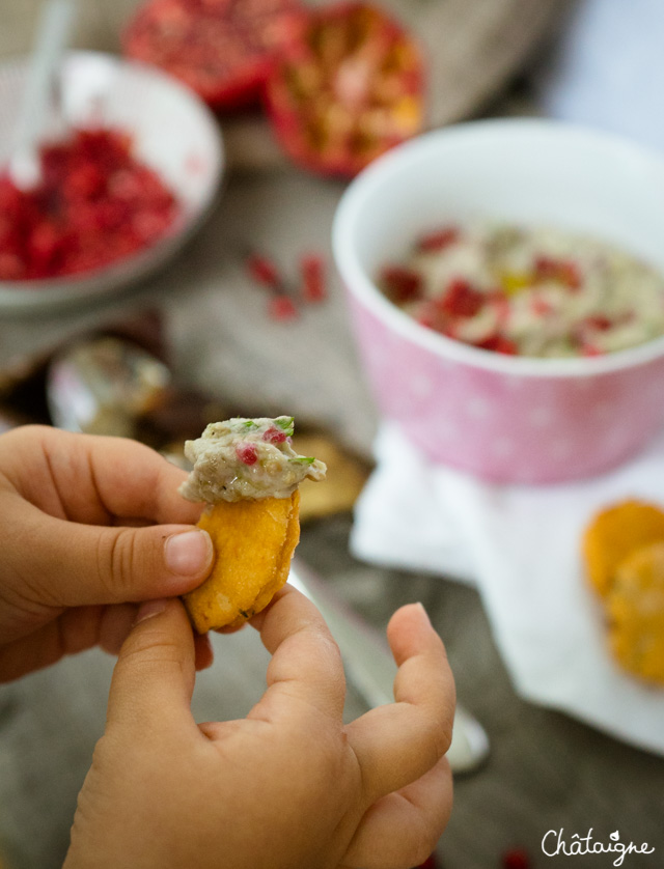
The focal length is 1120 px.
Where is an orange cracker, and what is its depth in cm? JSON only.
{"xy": [245, 559], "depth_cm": 26.2}
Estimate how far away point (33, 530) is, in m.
0.28
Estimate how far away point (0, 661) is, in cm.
32.8
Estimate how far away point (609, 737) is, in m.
0.38
